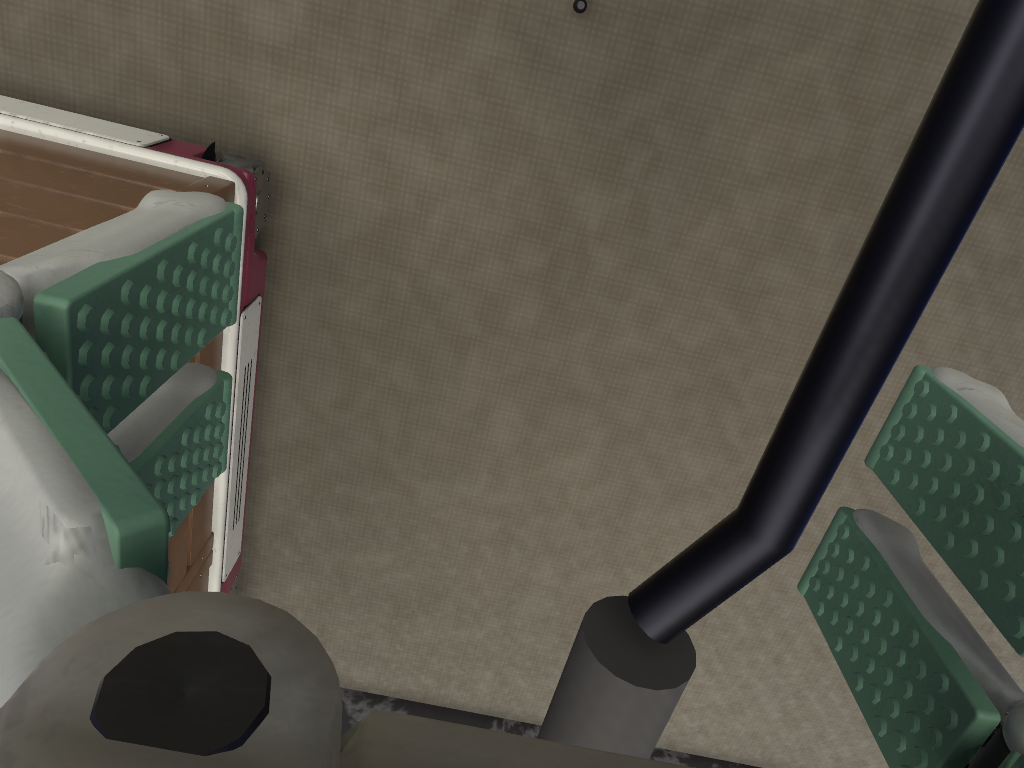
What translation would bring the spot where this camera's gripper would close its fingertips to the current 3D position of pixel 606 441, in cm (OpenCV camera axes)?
(13.5, 8.1, 95.9)

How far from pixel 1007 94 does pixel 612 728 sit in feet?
0.612

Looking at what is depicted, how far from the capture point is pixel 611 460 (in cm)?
110.2

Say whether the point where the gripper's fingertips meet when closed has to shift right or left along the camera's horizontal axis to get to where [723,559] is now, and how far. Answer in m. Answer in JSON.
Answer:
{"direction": "right", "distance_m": 0.050}

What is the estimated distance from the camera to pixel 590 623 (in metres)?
0.222

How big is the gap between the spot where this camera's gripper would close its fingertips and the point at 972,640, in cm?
7.2

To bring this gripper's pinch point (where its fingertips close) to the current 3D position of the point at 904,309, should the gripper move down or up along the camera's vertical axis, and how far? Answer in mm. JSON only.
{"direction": "up", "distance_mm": 22}

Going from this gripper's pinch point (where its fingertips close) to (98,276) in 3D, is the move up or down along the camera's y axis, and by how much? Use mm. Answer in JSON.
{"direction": "up", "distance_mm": 18}

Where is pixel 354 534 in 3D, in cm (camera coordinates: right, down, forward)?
(-25.7, 24.6, 118.2)

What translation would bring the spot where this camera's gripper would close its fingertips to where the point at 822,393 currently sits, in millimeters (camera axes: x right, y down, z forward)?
(67, -4, 43)

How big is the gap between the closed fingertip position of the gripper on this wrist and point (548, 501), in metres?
1.028

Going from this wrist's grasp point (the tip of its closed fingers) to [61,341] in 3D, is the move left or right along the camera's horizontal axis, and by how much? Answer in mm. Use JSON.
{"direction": "left", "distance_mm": 54}

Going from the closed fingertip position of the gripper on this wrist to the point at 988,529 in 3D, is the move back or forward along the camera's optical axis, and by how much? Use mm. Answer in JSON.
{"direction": "back", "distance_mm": 30}

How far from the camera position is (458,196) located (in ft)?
3.059

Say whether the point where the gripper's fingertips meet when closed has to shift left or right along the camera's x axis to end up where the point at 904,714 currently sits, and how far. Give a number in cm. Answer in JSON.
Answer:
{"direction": "right", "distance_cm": 5.1}

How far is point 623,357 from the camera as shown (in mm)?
1025

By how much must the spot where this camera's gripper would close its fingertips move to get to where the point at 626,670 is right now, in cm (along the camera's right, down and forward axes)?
(2.6, 7.7, 8.1)

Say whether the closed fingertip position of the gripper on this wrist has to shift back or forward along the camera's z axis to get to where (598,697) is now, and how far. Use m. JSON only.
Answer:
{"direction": "forward", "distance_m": 0.084}
